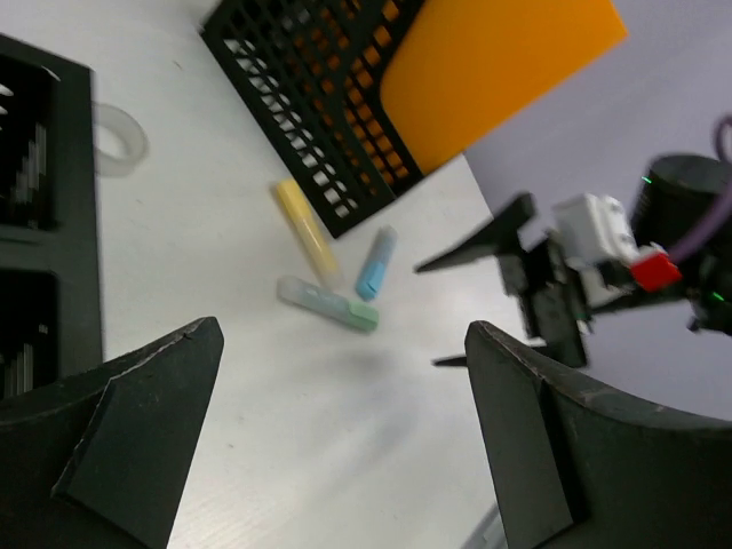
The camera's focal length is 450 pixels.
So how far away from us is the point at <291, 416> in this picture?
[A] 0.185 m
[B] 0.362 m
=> [B] 0.362 m
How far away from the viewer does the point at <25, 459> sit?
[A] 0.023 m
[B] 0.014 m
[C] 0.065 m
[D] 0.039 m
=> [C] 0.065 m
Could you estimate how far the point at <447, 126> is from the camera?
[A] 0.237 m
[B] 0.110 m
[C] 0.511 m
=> [C] 0.511 m
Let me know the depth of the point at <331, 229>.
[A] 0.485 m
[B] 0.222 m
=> [A] 0.485 m
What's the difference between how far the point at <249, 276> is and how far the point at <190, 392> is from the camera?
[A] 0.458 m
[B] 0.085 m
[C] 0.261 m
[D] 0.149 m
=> [C] 0.261 m
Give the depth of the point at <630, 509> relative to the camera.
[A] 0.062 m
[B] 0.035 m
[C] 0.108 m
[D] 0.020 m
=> [A] 0.062 m
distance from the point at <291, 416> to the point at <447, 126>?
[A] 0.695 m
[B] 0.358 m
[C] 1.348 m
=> [B] 0.358 m
